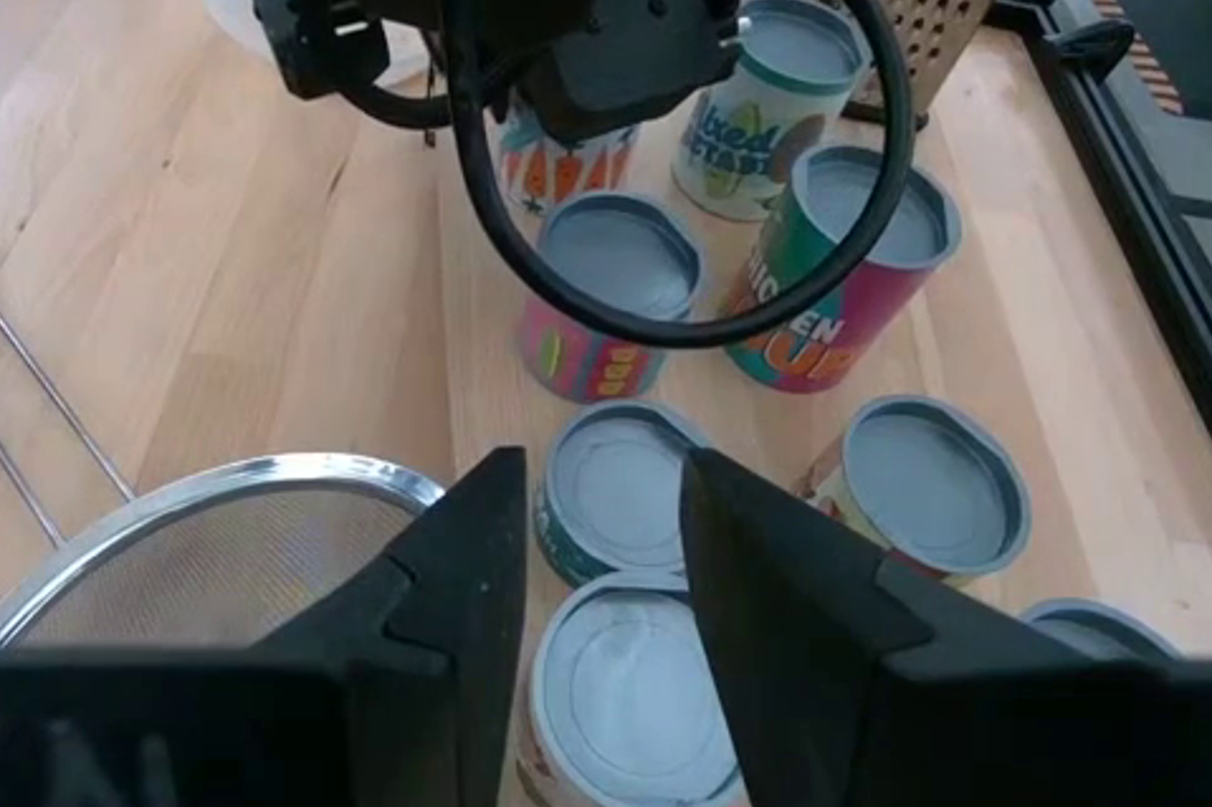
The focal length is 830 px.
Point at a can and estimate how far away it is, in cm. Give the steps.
Position in the image: (765, 112)
Endpoints: (719, 213), (819, 2)
Size in the image = √((819 - 719)² + (213 - 2)²) = 233 px
Physical size ≈ 10.2 cm
Distance = focal length · physical size / size in the image = 830 · 10.2 / 233 = 36.3 cm
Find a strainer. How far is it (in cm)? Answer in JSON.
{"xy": [191, 570], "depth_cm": 29.8}
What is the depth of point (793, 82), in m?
0.345
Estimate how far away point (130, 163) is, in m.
0.431
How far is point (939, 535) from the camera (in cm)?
27.0
